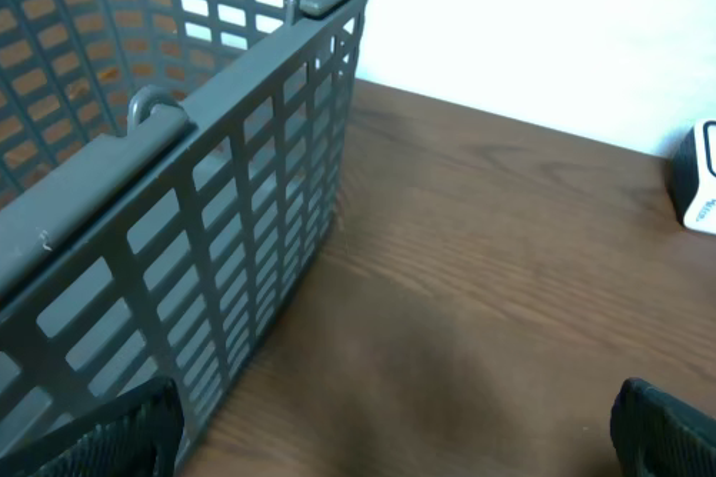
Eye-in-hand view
The basket seen at column 115, row 279 — depth? A rough figure will do.
Answer:
Approximately 0.15 metres
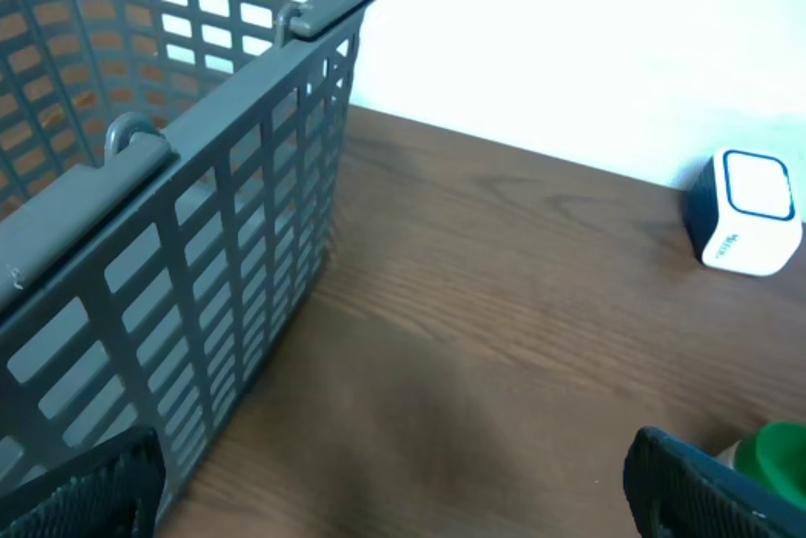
The green lid seen at column 788, row 458 — depth? A rough figure will do.
Answer:
Approximately 0.31 metres
